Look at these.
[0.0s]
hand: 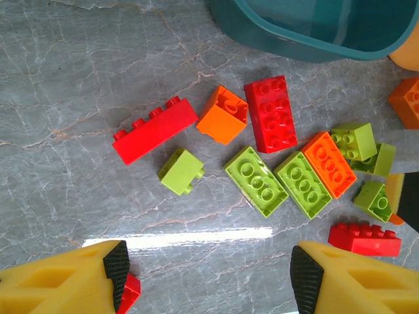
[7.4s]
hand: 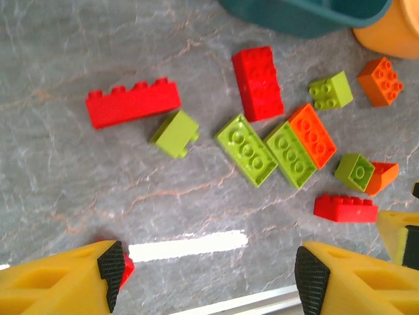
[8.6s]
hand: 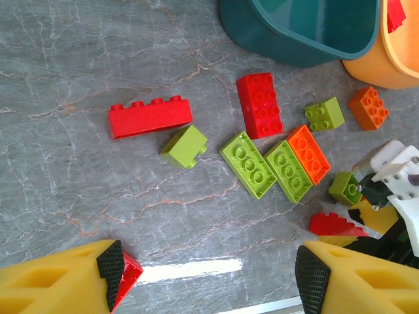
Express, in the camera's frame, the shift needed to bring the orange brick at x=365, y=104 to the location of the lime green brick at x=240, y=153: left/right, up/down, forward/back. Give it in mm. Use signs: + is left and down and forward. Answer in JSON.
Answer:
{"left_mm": 167, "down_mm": 62, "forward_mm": -63}
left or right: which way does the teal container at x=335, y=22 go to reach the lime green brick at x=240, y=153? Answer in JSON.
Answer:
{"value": "left"}
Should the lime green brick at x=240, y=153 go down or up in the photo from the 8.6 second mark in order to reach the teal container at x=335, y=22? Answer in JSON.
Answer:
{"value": "up"}
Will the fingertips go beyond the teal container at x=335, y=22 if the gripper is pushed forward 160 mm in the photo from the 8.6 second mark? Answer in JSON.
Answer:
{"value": false}
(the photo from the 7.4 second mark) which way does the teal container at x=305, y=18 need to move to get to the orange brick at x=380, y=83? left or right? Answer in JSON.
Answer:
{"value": "right"}
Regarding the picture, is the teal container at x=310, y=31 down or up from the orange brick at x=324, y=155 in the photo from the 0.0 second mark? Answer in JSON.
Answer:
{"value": "up"}
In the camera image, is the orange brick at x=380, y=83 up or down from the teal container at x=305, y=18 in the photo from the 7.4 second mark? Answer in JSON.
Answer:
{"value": "down"}
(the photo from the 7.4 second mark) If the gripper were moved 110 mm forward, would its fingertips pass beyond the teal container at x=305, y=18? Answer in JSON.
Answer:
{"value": false}
